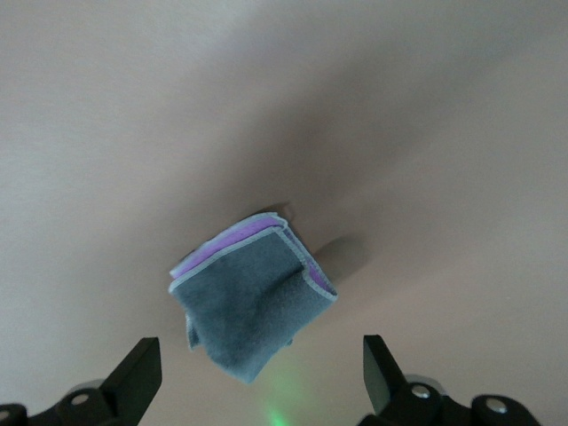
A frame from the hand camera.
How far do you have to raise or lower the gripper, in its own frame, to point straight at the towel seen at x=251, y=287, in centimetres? down 2.3 cm
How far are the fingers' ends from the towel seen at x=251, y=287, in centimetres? 14.6 cm
